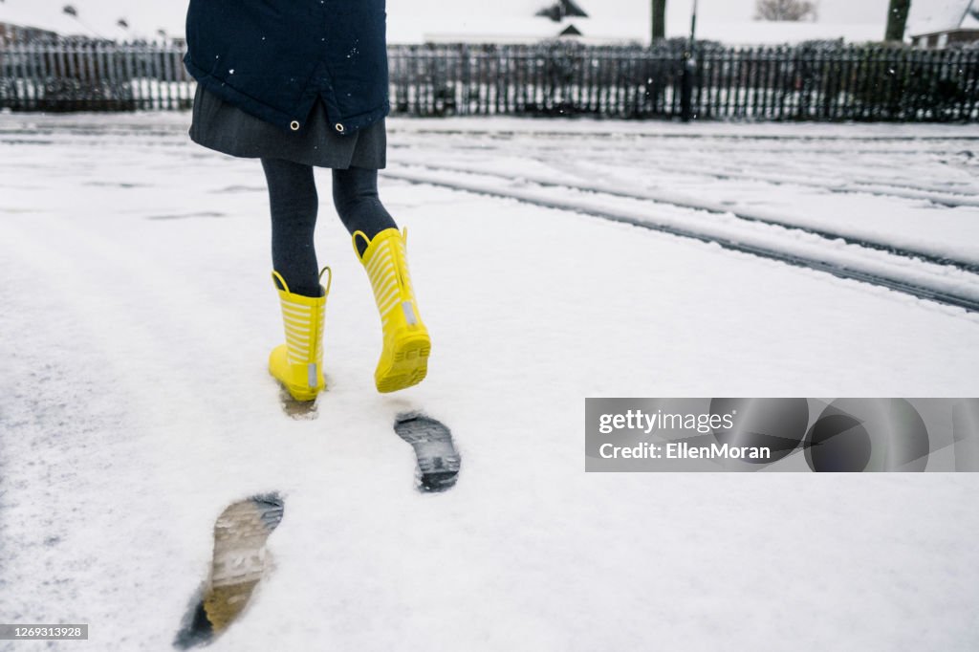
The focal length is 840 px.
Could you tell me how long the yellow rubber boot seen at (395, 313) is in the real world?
0.25 m
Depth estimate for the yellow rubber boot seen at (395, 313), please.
1.31 m
